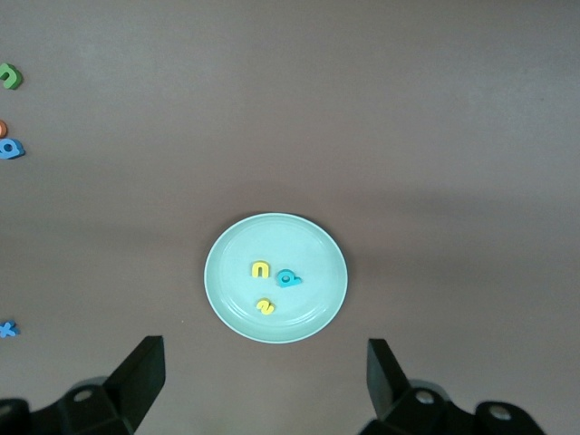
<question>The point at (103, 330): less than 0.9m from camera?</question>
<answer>Yes</answer>
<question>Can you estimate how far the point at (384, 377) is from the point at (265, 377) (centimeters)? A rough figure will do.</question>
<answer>About 49cm</answer>
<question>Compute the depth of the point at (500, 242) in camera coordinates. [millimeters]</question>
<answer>About 487mm</answer>
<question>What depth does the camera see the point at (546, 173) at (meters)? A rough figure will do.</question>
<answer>About 0.46m</answer>
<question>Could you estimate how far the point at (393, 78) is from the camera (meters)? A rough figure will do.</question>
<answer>About 0.43m</answer>
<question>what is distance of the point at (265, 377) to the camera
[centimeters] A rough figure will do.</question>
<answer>About 56cm</answer>
